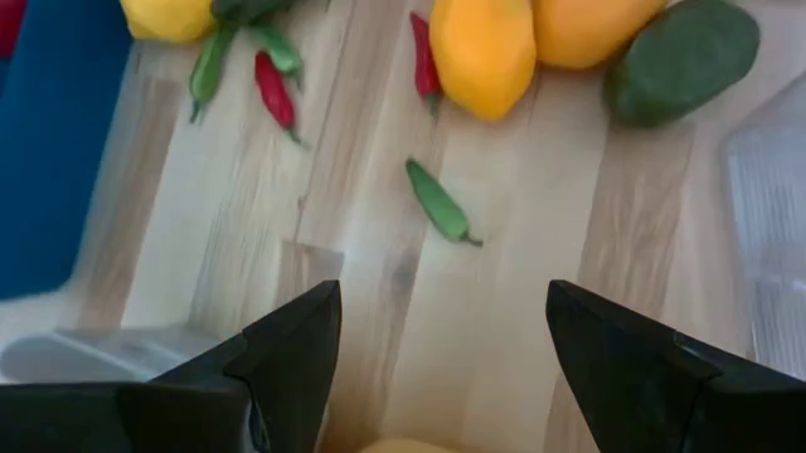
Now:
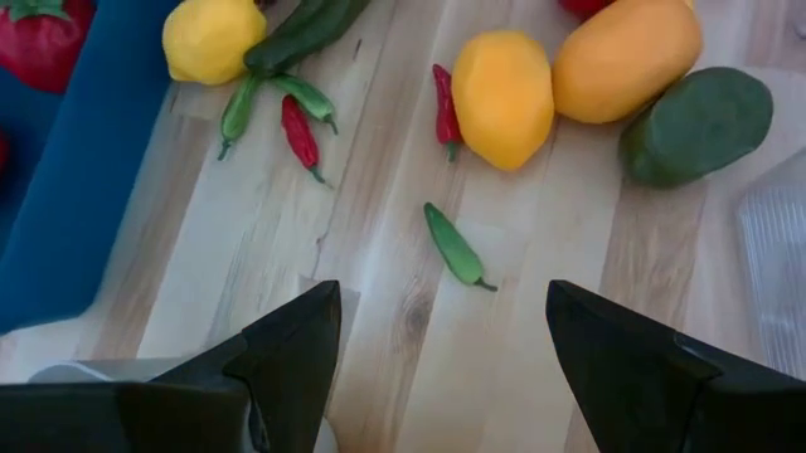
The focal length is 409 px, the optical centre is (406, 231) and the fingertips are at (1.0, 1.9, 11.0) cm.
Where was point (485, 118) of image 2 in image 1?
[465, 65]
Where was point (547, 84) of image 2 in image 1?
[528, 24]
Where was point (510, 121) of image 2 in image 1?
[491, 68]
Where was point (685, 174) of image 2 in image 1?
[672, 107]
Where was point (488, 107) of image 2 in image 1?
[466, 52]
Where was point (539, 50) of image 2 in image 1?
out of view
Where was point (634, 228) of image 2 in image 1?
[620, 175]
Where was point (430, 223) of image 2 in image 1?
[412, 180]
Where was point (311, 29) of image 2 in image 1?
out of view
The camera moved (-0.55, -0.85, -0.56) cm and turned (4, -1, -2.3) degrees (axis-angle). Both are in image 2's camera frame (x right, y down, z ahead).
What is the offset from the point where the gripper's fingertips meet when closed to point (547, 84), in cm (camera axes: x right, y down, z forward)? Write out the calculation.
In image 1: (528, 24)
Lens distortion: small, but the point shifts too little to triangulate reliably
Estimated depth ≈ 20.8 cm
Right of the camera = (x − centre x) × depth ÷ focal length = (547 − 406) × 20.8 ÷ 409 = 7.2 cm
Down from the camera = (y − centre y) × depth ÷ focal length = (84 − 231) × 20.8 ÷ 409 = -7.5 cm
From the fingertips = (right, down, depth) − fingertips = (7.2, -7.5, 20.8) − (1.0, 1.9, 11.0) = (6.2, -9.4, 9.8) cm
Between the fingers? no
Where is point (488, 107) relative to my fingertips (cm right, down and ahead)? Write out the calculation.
In image 1: (466, 52)
Lens distortion: small
With the camera's turn undone = (466, 52) rotated by (-4, 1, 2.3) degrees = (478, 87)
Parallax in y = 87 − 107 = -20 px
Pixels from centre = 87 − 231 = -144 px
Depth = (focal length × move down − pixels from centre × move ahead) ÷ parallax = (409 × (-0.85) − (-144) × (-0.56)) ÷ (-20) = (-347.65 − 80.64) ÷ (-20) = -428.29 ÷ (-20) = 21.4 cm
Right of the camera = (x − centre x) × depth ÷ focal length = (488 − 406) × 21.4 ÷ 409 = 4.3 cm
Down from the camera = (y − centre y) × depth ÷ focal length = (107 − 231) × 21.4 ÷ 409 = -6.5 cm
From the fingertips = (right, down, depth) − fingertips = (4.3, -6.5, 21.4) − (1.0, 1.9, 11.0) = (3.3, -8.4, 10.4) cm
Between the fingers? no
